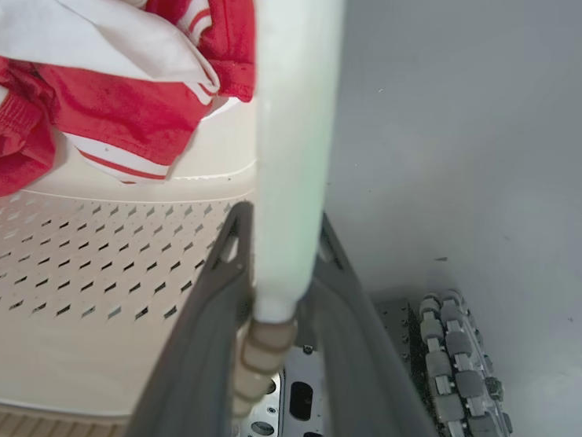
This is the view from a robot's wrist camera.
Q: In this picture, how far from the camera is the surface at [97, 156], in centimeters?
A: The surface at [97, 156] sits about 22.3 cm away.
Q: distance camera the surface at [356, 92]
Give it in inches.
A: 17.0 in from the camera.
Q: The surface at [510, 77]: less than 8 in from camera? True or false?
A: false
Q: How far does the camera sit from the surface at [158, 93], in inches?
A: Somewhere near 8.4 in.
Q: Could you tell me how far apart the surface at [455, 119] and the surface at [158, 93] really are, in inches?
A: It comes to 13.3 in.
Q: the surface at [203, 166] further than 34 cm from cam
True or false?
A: false
